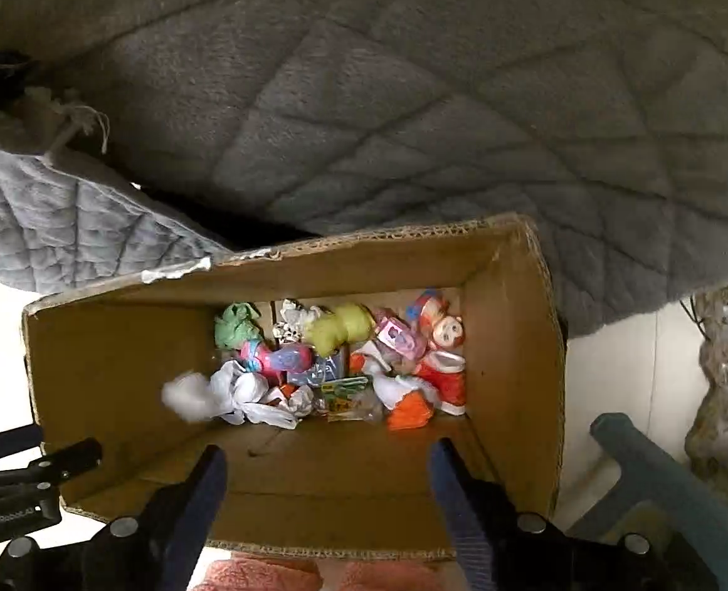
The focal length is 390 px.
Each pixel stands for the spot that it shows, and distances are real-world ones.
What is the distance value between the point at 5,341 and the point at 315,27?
3.691 ft

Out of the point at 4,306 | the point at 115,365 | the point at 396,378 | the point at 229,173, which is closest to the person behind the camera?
the point at 229,173

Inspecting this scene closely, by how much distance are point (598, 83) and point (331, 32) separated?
78mm

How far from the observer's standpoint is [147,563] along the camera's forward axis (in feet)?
0.179

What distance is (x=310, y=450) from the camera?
0.405 meters

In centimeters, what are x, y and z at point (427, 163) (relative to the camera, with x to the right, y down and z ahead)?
(2.9, -6.0, 16.6)

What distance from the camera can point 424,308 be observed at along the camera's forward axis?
498 millimetres

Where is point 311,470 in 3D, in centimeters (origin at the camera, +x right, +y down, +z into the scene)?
(-5.0, 16.9, 34.5)

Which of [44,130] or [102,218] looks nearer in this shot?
[44,130]

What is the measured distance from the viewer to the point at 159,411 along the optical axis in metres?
0.396

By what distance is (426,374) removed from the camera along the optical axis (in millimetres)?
497

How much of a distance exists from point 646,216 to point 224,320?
0.544 meters

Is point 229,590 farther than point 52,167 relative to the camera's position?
Yes

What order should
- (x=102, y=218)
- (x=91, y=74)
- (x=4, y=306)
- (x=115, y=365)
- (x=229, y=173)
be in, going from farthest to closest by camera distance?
(x=4, y=306) > (x=115, y=365) > (x=102, y=218) > (x=229, y=173) > (x=91, y=74)

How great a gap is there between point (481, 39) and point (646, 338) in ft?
2.058

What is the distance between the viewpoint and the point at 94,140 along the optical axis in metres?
0.113

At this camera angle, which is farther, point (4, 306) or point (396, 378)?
point (4, 306)

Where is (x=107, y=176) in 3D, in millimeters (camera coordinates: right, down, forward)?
(-111, -58, 138)

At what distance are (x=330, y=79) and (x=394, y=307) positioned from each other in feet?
1.368

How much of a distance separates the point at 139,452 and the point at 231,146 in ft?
1.172

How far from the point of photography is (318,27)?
83mm

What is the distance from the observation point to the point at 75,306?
0.947 ft

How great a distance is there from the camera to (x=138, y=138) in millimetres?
125
